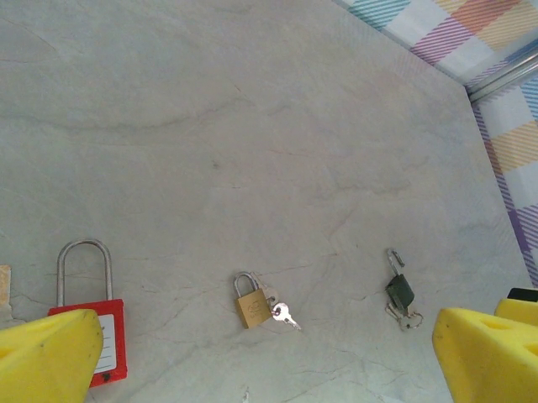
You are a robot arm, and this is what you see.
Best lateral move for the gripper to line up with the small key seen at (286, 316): right.
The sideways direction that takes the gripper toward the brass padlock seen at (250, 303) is left.
